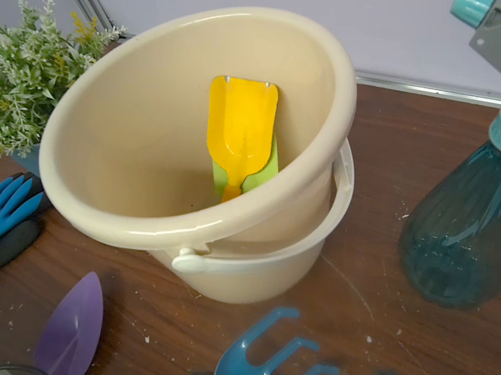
depth of the cream bucket
Answer in millimeters. Tell me briefly.
The camera is 295 millimetres from the cream bucket.

Please work out how wide the cream bucket is. Answer in millimeters. Tell me briefly.
Roughly 235 millimetres.

How far is the potted plant from me, looking through this camera in millimeters? Tell me briefly.
Around 300 millimetres.

Give me the direct distance from the yellow trowel @ column 242, row 100 to the potted plant @ column 9, row 84. Answer in millimeters. Tell me briefly.
About 217 millimetres.

